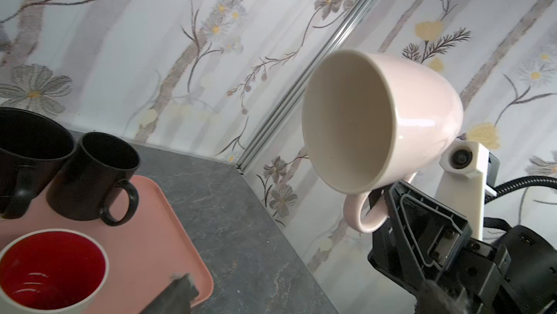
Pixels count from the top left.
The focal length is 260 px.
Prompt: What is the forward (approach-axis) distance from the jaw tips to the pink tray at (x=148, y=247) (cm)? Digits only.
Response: 24.7

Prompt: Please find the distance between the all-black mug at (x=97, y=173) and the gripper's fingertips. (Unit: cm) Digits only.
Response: 38.7

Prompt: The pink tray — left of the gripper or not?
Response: yes

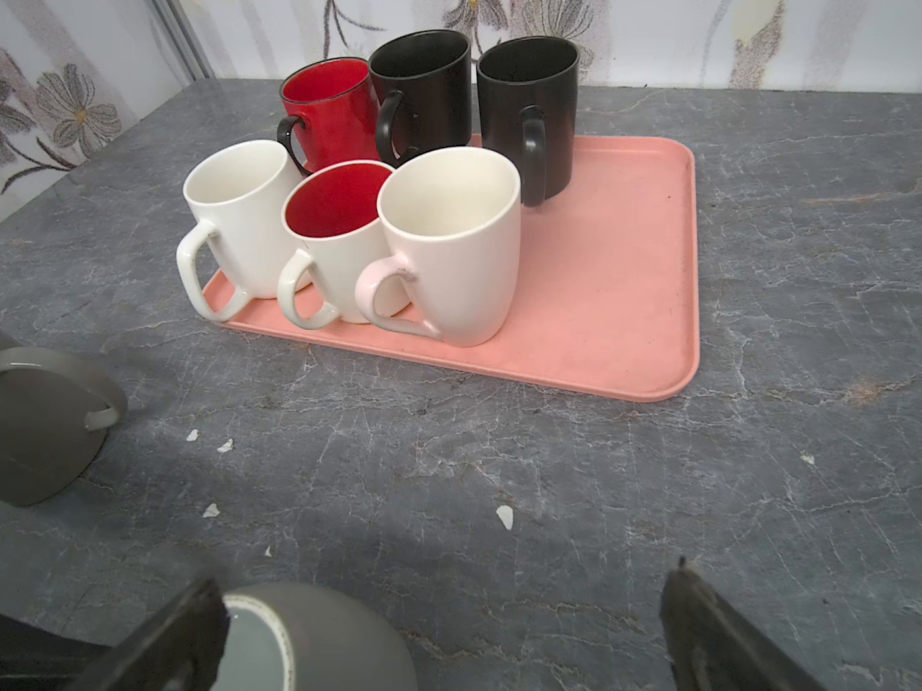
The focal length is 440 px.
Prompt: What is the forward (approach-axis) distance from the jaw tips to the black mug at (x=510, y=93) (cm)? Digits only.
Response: 31.1

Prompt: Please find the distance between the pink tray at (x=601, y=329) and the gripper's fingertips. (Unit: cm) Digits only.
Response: 24.3

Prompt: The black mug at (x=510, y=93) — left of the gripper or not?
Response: no

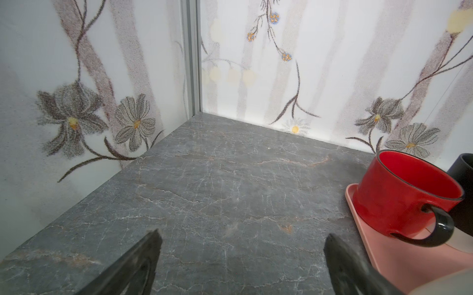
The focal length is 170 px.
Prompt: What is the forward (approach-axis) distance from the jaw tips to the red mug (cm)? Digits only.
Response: 8.4

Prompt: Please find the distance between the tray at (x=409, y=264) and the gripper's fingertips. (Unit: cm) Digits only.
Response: 24.7

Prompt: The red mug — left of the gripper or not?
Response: no

